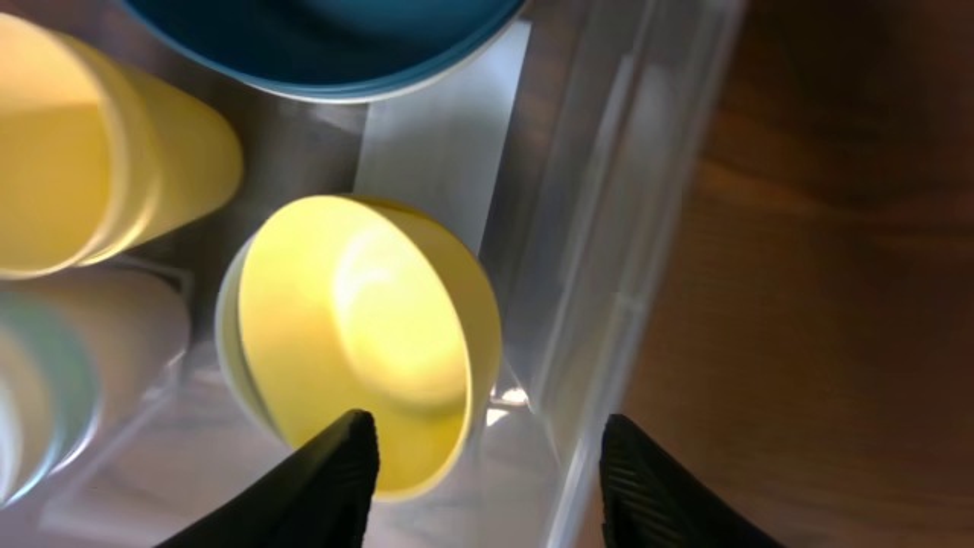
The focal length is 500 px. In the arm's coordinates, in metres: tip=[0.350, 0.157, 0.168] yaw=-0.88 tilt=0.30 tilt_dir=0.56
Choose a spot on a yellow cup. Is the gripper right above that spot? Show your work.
Yellow cup: at (124, 162)
Spot straight below the gripper: (473, 332)
Offset right in the image ≈ -0.109 m
Offset up in the image ≈ 0.059 m
Image right, in the arm's axes = (cos(yaw), sin(yaw)) = (cos(-0.88), sin(-0.88)) = (0.637, -0.771)
Image up, in the arm's axes = (-sin(yaw), cos(yaw)) = (0.771, 0.637)
Move = offset right × image right + offset up × image up = -0.109 × (0.637, -0.771) + 0.059 × (0.771, 0.637) = (-0.024, 0.122) m
New position = tip + move = (0.350, 0.157) + (-0.024, 0.122) = (0.326, 0.279) m
Length of the move = √((-0.024)² + 0.122²) = 0.124 m
Lined up (within 0.02 m)? 0.124 ≥ 0.02, so no
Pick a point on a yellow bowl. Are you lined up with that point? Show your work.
Yellow bowl: at (370, 318)
Spot straight below the gripper: (473, 332)
Offset right in the image ≈ -0.049 m
Offset up in the image ≈ -0.009 m (as if seen from straight overhead; perspective puts the point's pixel above the landing spot)
Image right, in the arm's axes = (cos(yaw), sin(yaw)) = (cos(-0.88), sin(-0.88)) = (0.637, -0.771)
Image up, in the arm's axes = (-sin(yaw), cos(yaw)) = (0.771, 0.637)
Move = offset right × image right + offset up × image up = -0.049 × (0.637, -0.771) + (-0.009) × (0.771, 0.637) = (-0.038, 0.032) m
New position = tip + move = (0.350, 0.157) + (-0.038, 0.032) = (0.312, 0.189) m
Length of the move = √((-0.038)² + 0.032²) = 0.050 m
Lined up (within 0.02 m)? 0.050 ≥ 0.02, so no
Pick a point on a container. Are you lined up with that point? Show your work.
Container: at (627, 55)
Spot straight below the gripper: (473, 332)
Offset right in the image ≈ 0.081 m
Offset up in the image ≈ 0.124 m
Image right, in the arm's axes = (cos(yaw), sin(yaw)) = (cos(-0.88), sin(-0.88)) = (0.637, -0.771)
Image up, in the arm's axes = (-sin(yaw), cos(yaw)) = (0.771, 0.637)
Move = offset right × image right + offset up × image up = 0.081 × (0.637, -0.771) + 0.124 × (0.771, 0.637) = (0.147, 0.017) m
New position = tip + move = (0.350, 0.157) + (0.147, 0.017) = (0.497, 0.174) m
Length of the move = √(0.147² + 0.017²) = 0.148 m
Lined up (within 0.02 m)? 0.148 ≥ 0.02, so no
